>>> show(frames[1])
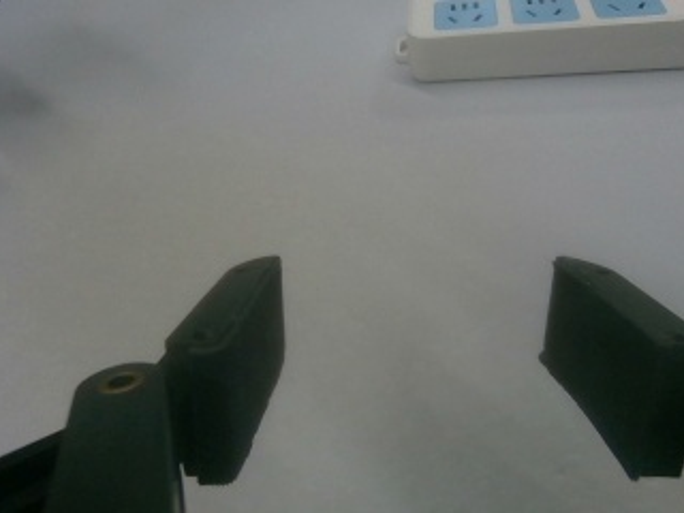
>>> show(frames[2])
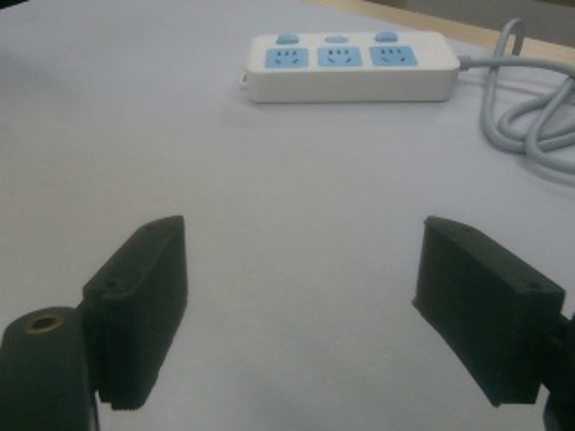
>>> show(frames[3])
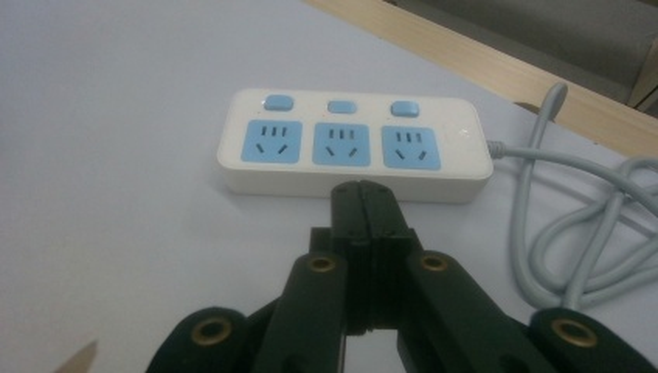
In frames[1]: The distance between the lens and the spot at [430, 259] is 20 cm.
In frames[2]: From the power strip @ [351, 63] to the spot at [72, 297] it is 25 cm.
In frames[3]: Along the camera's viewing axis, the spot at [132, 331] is 17 cm out.
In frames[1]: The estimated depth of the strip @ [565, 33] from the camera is 23 cm.
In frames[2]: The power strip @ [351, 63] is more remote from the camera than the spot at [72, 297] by 11 cm.
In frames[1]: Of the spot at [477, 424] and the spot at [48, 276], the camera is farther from the spot at [48, 276].
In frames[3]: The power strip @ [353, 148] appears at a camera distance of 21 cm.
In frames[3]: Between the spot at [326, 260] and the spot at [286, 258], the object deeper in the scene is the spot at [286, 258].
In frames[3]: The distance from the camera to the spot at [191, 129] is 25 cm.
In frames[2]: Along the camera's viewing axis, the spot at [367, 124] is 30 cm out.
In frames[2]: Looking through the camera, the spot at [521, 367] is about 7 cm away.
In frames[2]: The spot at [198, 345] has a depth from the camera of 19 cm.
